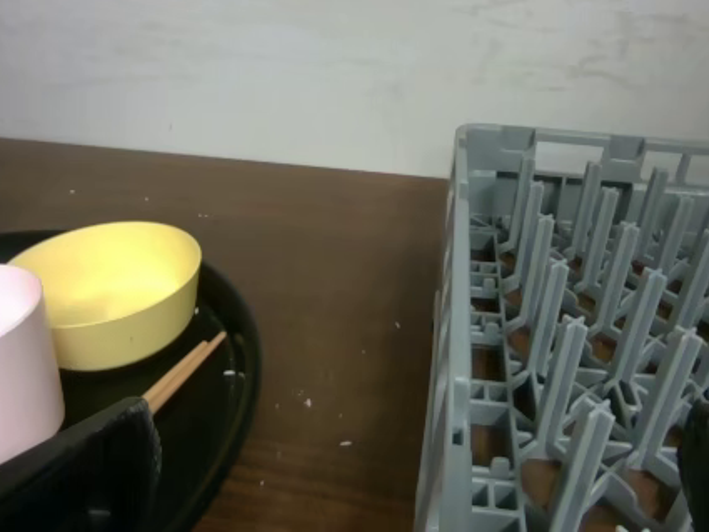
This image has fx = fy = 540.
the round black tray at (206, 416) along-axis offset from the gripper tips - 16.0 cm
axial distance tip to the yellow bowl at (117, 271) - 27.4 cm
the round black tray at (206, 416) lateral position vs fingertips - 11.6 cm to the left
the yellow bowl at (117, 271) horizontal side vs hand - left
